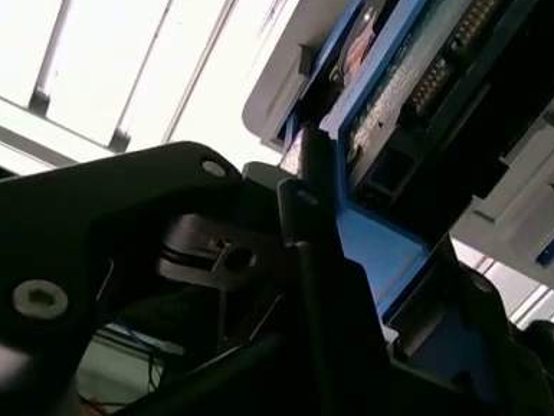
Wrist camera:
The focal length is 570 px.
* **the spot at column 253, row 13 range from camera (centimetres):** 25
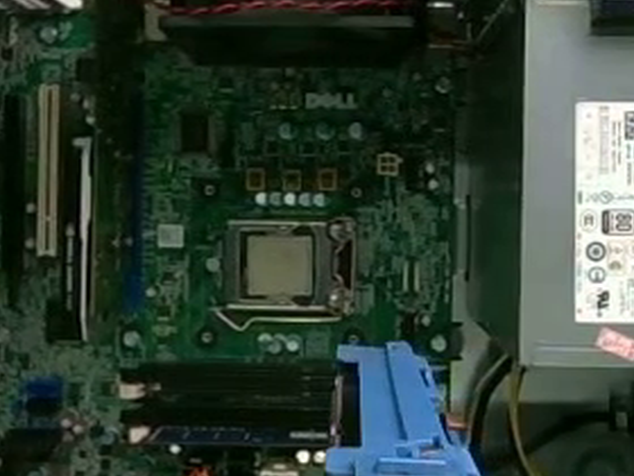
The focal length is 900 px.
* **the spot at column 322, row 119 range from camera (centimetres):** 46
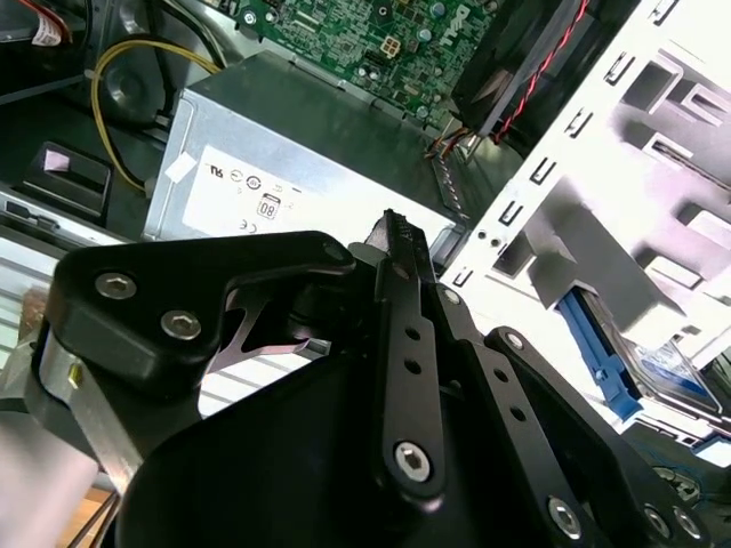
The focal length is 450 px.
* **the spot at column 146, row 354 range from camera (centimetres):** 7
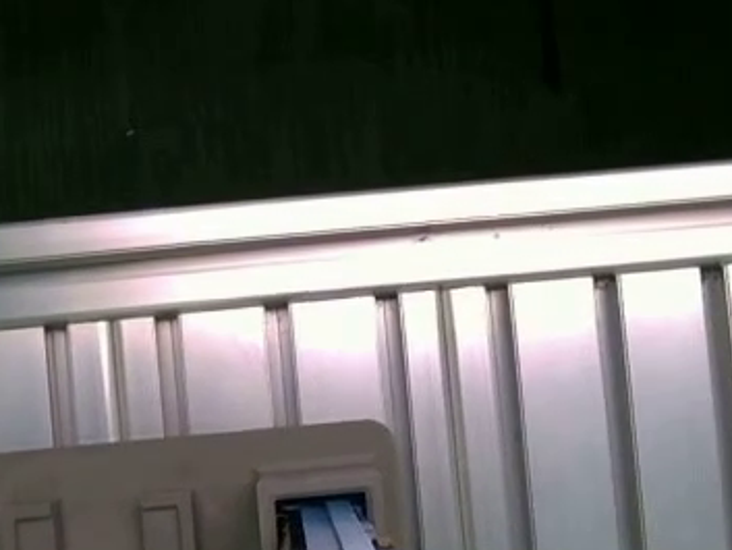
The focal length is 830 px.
* **the spot at column 276, row 291 range from camera (centimetres):** 29
